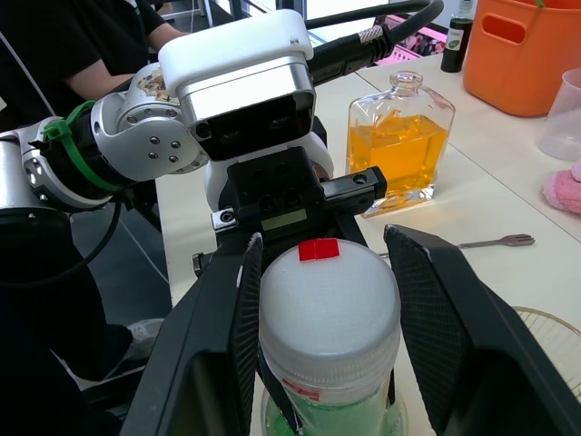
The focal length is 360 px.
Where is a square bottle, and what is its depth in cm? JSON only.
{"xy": [399, 150], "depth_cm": 34.9}
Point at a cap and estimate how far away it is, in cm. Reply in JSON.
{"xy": [329, 294], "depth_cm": 8.9}
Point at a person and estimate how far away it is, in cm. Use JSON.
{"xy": [91, 44], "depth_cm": 79.9}
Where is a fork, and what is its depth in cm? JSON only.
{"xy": [496, 242], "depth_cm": 35.4}
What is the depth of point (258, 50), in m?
0.098
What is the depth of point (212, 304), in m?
0.066
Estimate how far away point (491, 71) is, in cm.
52.2
